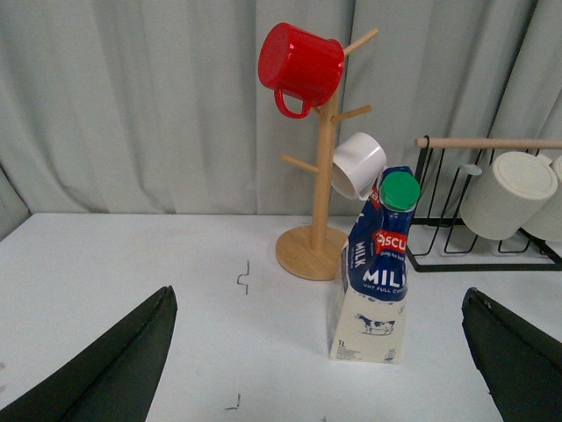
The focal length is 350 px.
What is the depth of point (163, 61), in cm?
44.7
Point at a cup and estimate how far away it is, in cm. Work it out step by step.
Location: (299, 63)
Endpoints: (283, 113), (311, 33)
Span in the image = sqrt((311 - 283)^2 + (113 - 33)^2) = 85 px
True span ≈ 8.1 cm
Distance = focal length * true span / span in the image = 350 * 8.1 / 85 = 33.4 cm
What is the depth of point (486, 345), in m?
0.089
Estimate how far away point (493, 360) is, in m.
0.087
